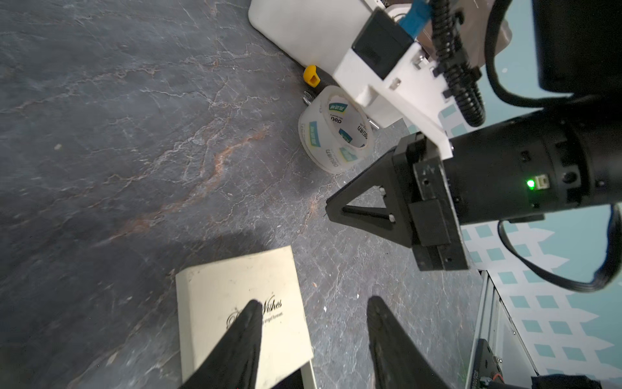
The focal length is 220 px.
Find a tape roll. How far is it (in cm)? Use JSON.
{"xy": [338, 139], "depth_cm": 26.4}
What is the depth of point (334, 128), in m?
0.265
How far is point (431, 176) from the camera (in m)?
0.118
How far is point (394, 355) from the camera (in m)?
0.065
